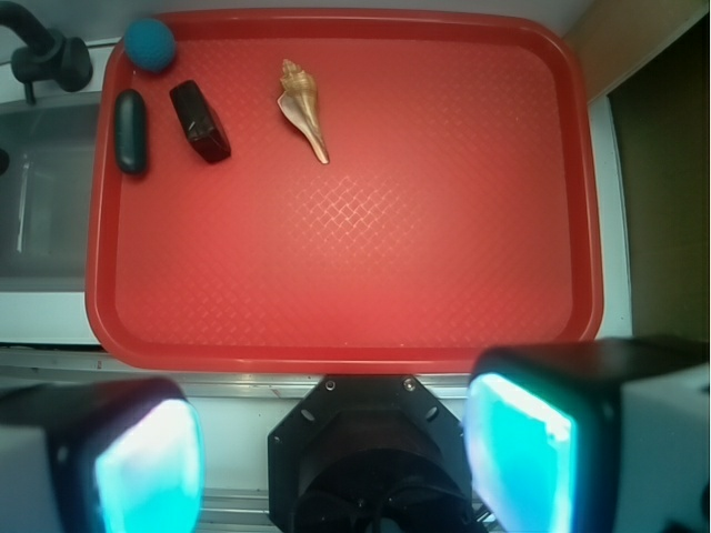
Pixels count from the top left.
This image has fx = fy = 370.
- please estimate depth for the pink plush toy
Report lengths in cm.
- I can't find the pink plush toy in this picture.
- I want to know how far the green cucumber toy is from the camera. Report lengths in cm.
- approximately 27.8 cm
- is the surface at (512, 31) further away than 60 cm from cam
True or false?
- false
- Range to the red tray seen at (343, 290), in cm?
- approximately 29.1 cm
- Where in the image can you see the shell?
- (303, 110)
- How far are the surface at (612, 136) and the black box seen at (199, 121) from each other, in cm?
- approximately 34.9 cm
- How far is the surface at (651, 117) from the surface at (90, 97), in cm?
- approximately 47.1 cm
